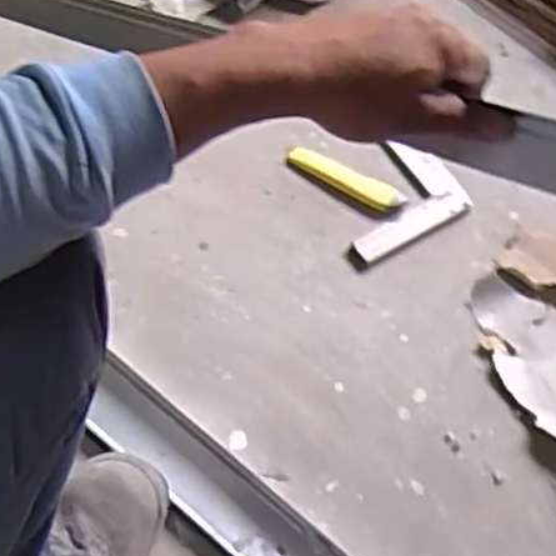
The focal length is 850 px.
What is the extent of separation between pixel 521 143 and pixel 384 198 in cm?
53.6

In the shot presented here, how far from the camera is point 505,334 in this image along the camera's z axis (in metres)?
0.95

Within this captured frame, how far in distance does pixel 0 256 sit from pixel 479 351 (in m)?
0.65

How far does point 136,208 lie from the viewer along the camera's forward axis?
39.16 inches

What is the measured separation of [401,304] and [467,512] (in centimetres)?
24.1

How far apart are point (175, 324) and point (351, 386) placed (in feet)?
0.68

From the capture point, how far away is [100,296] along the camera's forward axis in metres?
0.52

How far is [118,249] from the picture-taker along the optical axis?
980 millimetres

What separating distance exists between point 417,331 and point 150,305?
0.989 feet

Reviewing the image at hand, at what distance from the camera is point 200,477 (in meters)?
0.87

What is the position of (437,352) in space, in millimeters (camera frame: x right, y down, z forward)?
(177, 84, 951)

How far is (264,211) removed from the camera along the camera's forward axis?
3.342ft

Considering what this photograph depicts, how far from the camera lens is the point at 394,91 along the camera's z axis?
0.47m

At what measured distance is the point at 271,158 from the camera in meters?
1.05

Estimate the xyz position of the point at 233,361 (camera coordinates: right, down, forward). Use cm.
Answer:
(-5.0, 9.3, 93.3)

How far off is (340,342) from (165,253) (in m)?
0.23

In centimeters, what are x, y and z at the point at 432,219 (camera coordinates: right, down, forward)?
(18.4, -6.9, 102.7)

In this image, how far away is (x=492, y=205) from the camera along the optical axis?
1.03 m
